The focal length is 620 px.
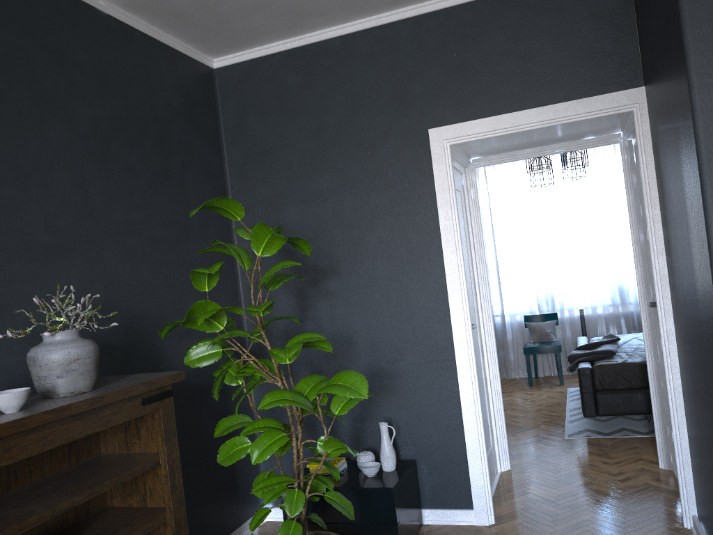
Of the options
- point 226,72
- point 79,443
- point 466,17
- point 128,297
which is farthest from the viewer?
point 226,72

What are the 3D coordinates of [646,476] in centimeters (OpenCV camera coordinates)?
(186, 128, 396)

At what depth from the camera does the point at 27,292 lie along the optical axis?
247 centimetres

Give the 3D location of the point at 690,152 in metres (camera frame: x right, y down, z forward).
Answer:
(1.21, -0.45, 2.23)

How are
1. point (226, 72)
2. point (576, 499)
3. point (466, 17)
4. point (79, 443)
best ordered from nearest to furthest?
point (79, 443) → point (466, 17) → point (576, 499) → point (226, 72)

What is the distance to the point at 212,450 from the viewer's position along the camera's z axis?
3.54 m

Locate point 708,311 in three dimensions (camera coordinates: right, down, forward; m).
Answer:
(1.29, 0.12, 2.25)

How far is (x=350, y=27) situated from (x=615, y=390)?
11.3ft

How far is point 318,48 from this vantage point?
3.78 m

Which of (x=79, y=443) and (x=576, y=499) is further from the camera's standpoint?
(x=576, y=499)

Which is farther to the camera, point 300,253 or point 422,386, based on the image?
point 300,253

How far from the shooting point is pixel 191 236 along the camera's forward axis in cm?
358

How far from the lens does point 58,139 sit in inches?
107

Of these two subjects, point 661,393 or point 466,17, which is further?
point 661,393

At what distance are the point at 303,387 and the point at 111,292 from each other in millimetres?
1027

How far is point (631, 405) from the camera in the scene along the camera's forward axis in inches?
191

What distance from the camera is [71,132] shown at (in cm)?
279

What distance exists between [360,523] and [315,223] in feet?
5.75

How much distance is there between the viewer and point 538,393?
6.84 meters

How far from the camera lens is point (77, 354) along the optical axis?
221 centimetres

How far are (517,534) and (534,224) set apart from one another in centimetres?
508

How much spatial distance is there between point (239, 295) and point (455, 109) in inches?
69.9

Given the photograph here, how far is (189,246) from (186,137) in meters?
0.66
